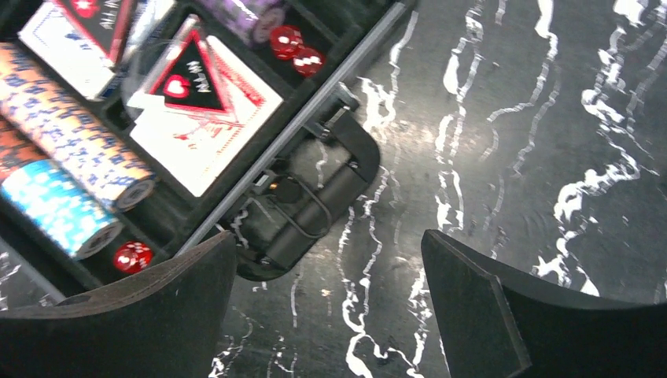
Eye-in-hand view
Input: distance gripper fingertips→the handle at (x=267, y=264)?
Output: Around 0.113 m, I'd say.
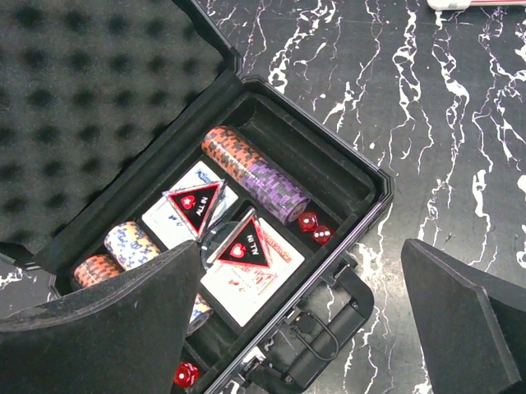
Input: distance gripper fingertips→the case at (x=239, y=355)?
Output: Around 0.215 m, I'd say.
